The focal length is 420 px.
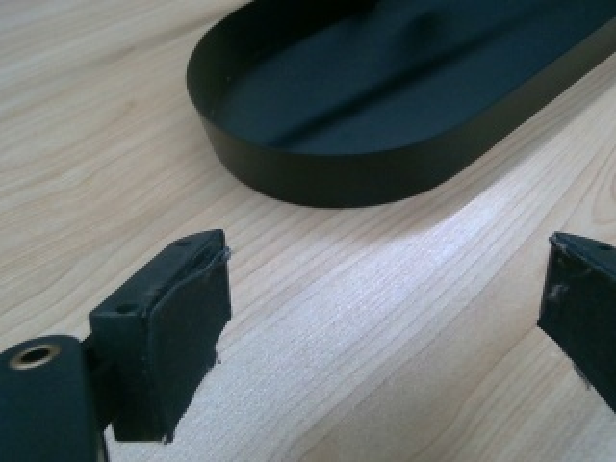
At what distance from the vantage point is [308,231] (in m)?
0.172

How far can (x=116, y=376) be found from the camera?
71 mm

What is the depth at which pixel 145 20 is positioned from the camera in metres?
0.314

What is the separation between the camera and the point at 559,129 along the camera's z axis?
0.185m

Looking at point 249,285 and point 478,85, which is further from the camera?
point 478,85

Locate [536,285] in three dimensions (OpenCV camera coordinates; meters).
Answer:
(0.081, 0.019, 0.141)

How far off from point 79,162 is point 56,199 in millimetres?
25

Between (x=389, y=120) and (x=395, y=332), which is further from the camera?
(x=389, y=120)

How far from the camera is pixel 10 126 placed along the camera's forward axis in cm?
25.2

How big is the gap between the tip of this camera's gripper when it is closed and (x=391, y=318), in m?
0.039

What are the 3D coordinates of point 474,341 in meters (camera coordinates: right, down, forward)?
(0.055, 0.037, 0.133)

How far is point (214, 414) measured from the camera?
0.134 meters

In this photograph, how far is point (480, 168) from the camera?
17.8 cm

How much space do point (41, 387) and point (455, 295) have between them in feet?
0.401

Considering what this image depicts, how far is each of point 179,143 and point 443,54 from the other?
0.502 ft

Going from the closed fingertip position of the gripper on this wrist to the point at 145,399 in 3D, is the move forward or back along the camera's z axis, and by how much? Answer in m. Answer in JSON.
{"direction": "back", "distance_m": 0.040}

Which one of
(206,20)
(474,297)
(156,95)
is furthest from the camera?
(206,20)

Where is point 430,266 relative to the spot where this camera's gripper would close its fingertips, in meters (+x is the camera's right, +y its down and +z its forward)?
(0.026, 0.006, 0.041)

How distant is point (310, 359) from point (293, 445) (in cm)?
2.6

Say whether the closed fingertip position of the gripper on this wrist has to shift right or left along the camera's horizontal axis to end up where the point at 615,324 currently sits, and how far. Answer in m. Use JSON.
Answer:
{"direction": "right", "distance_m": 0.033}

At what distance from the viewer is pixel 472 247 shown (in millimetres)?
155

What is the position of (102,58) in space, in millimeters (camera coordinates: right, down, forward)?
(-134, -113, 287)

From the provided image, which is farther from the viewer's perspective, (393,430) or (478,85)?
(478,85)

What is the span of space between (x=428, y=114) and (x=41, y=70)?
0.253 meters

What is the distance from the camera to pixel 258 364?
141 millimetres

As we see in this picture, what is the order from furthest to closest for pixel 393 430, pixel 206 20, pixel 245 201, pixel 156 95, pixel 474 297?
pixel 206 20 > pixel 156 95 > pixel 245 201 > pixel 474 297 > pixel 393 430

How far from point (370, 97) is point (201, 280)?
16.2cm
